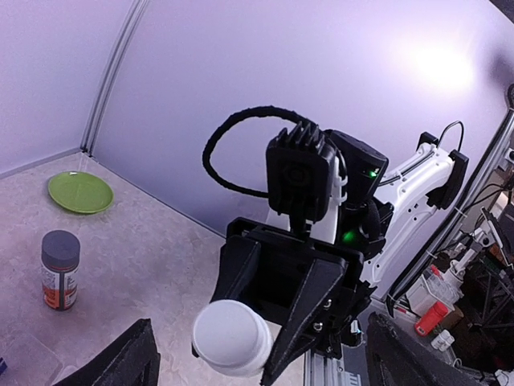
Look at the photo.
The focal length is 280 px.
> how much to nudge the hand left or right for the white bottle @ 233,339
left 0.01 m
